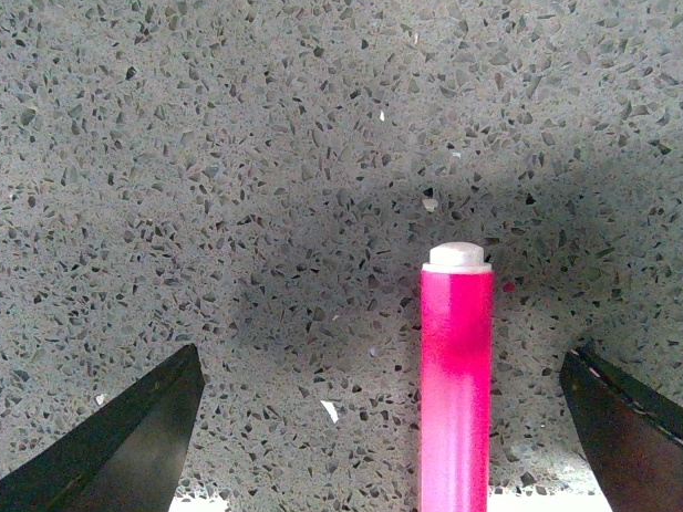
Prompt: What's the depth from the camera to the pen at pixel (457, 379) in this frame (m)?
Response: 0.092 m

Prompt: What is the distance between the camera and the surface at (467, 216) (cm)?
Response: 10.0 cm

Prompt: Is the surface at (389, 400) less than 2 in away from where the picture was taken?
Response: no

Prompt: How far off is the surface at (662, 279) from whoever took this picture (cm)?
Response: 9.6 cm

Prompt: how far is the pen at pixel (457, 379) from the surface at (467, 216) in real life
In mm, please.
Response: 36 mm

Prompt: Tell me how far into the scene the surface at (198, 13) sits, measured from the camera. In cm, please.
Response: 10.6 cm

